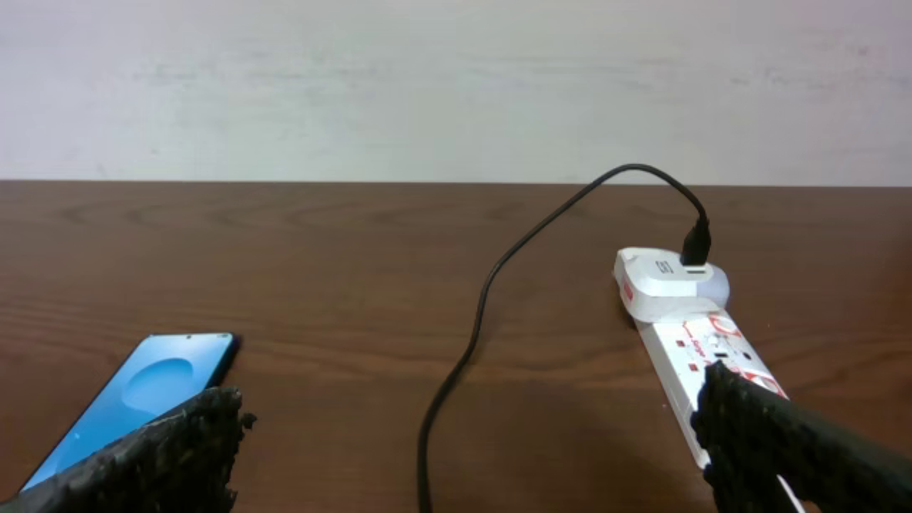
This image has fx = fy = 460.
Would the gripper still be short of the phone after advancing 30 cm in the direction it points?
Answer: No
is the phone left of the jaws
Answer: Yes
